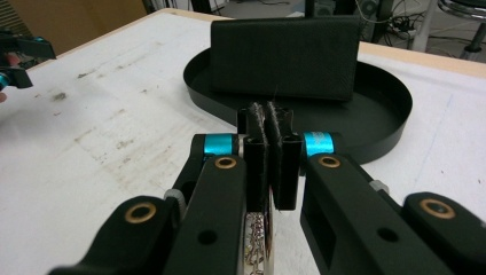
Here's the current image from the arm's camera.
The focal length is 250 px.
the wallet seen at [281, 56] breadth (mm)	91
camera range to the wallet seen at [281, 56] (mm)	305
the wallet seen at [281, 56] longest visible dimension (mm)	181
